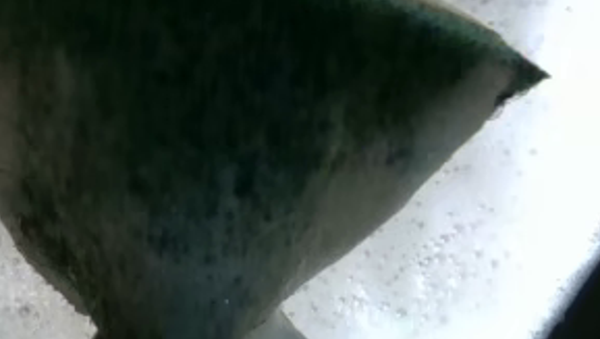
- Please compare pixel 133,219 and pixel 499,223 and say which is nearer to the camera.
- pixel 133,219
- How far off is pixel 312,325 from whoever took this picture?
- approx. 18.8 centimetres
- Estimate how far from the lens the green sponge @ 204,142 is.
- approx. 6.9 centimetres
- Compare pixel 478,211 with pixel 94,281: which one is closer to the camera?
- pixel 94,281
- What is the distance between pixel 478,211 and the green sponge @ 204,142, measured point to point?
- approx. 13.2 centimetres
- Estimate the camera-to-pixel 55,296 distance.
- approx. 16.3 centimetres
